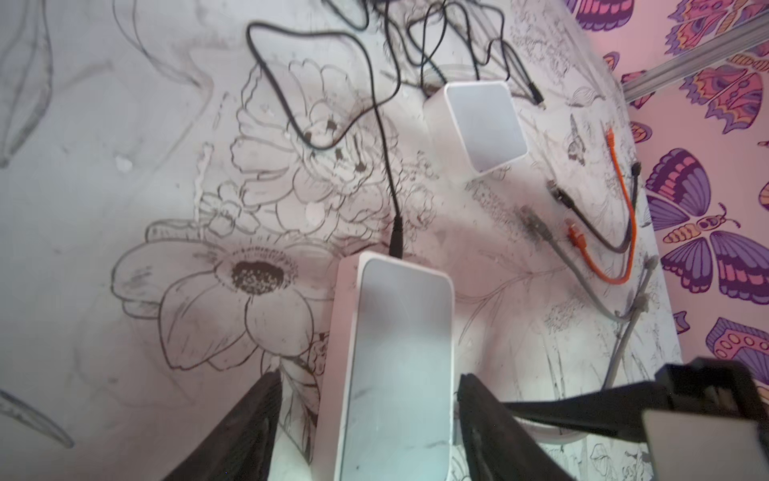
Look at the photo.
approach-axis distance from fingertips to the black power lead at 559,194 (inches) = 9.3
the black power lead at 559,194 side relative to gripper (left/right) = right
